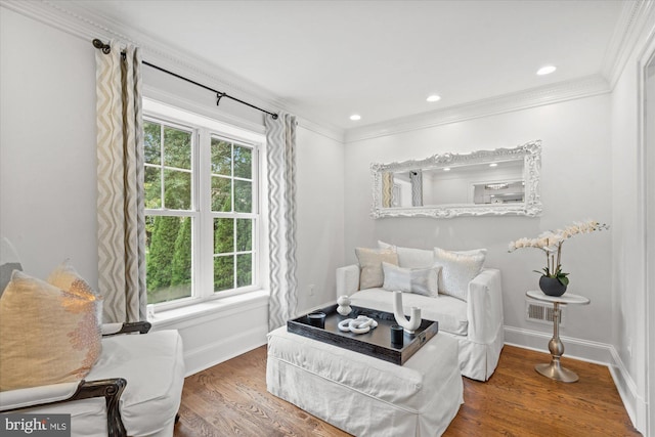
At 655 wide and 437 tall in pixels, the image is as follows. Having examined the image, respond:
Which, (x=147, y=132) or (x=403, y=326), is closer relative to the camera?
(x=403, y=326)

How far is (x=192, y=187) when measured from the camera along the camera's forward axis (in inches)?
117

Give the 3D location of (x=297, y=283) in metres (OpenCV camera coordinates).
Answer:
(-0.35, 0.75, 3.55)

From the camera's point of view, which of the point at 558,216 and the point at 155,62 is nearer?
the point at 155,62

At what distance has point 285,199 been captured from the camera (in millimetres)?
3363

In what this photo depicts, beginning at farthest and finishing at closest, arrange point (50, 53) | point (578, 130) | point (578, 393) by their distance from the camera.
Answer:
point (578, 130) → point (578, 393) → point (50, 53)

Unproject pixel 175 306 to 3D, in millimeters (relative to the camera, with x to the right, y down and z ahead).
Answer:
(-1370, 794, 2791)

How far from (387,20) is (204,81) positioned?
1619 millimetres

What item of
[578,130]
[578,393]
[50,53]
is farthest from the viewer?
[578,130]

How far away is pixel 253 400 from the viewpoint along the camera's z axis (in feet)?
7.25

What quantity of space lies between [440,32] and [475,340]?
2357 mm

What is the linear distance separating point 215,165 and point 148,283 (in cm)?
128

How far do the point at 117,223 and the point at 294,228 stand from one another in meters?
1.72

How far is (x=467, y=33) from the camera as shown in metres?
2.21

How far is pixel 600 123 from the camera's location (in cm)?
285

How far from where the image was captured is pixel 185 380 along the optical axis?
2.51 meters

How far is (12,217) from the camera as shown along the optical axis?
1.74 m

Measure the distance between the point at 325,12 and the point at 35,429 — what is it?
253 centimetres

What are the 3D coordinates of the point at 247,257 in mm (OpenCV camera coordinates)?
(-898, 435, 3459)

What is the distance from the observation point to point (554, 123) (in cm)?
306

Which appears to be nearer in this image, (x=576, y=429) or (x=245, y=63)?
(x=576, y=429)

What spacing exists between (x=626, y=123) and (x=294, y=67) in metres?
2.56

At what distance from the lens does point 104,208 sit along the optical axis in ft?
6.68
